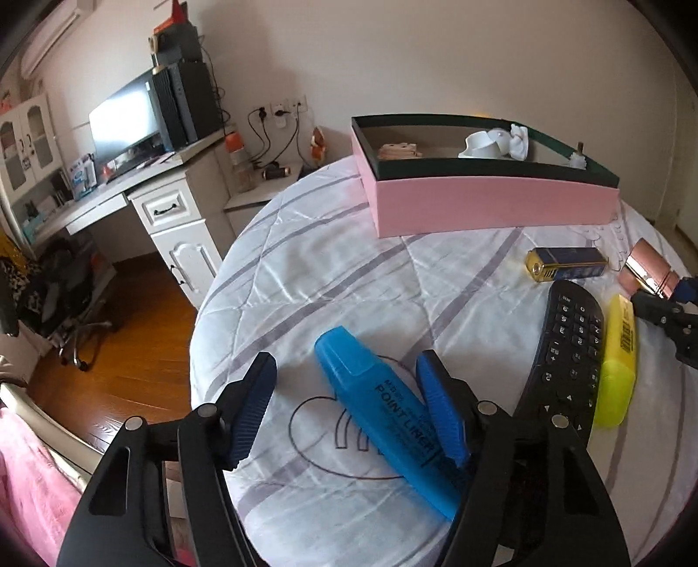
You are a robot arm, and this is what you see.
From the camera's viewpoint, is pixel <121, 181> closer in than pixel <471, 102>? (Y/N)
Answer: Y
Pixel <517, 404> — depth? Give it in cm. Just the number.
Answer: 9.3
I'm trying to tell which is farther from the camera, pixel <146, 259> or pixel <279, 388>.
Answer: pixel <146, 259>
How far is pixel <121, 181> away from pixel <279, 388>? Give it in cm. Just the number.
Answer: 111.1
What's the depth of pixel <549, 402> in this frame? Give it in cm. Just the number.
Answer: 7.9
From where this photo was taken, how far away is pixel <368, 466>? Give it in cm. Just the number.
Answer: 8.6
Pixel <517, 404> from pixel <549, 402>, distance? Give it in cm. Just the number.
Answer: 1.6
